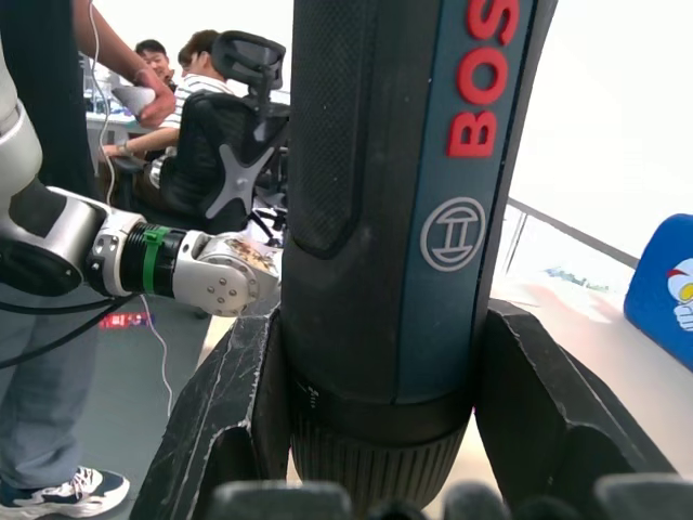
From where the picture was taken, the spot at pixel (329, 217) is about 62 mm away.
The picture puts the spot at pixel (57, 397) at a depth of 762 mm.
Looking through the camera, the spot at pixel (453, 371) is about 73 mm away.
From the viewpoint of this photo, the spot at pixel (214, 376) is 64 mm away.
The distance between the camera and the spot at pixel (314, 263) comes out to 66 mm.
